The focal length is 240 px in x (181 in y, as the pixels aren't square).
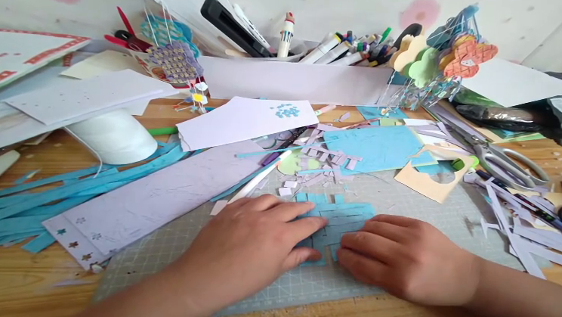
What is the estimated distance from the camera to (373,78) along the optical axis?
1.282 feet

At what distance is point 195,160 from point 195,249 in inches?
6.41

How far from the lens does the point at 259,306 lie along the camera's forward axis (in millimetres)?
212

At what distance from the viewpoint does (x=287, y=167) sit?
327 mm

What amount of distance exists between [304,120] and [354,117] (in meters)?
0.101

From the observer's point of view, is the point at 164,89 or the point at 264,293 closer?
the point at 264,293

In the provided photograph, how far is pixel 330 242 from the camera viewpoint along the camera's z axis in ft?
0.806

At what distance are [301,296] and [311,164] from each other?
0.193 m

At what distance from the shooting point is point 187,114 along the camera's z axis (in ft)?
1.445

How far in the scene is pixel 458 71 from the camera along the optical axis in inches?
11.84

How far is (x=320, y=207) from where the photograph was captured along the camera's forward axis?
0.911 ft

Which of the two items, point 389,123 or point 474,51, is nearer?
point 474,51

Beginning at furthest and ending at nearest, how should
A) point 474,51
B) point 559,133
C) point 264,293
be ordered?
1. point 559,133
2. point 474,51
3. point 264,293

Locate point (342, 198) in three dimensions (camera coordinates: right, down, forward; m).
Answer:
(0.078, 0.067, 0.286)

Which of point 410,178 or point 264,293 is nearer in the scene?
point 264,293

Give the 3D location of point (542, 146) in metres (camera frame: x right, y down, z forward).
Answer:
(0.490, -0.031, 0.353)

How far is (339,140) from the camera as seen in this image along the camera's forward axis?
13.91 inches

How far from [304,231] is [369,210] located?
100 millimetres

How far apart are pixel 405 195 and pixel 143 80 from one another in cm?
36.0

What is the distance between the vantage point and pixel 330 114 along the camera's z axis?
418 millimetres

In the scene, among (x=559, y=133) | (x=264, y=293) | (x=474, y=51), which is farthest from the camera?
(x=559, y=133)

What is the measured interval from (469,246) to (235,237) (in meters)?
0.255

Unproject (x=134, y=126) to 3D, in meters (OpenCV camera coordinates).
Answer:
(-0.167, -0.050, 0.321)
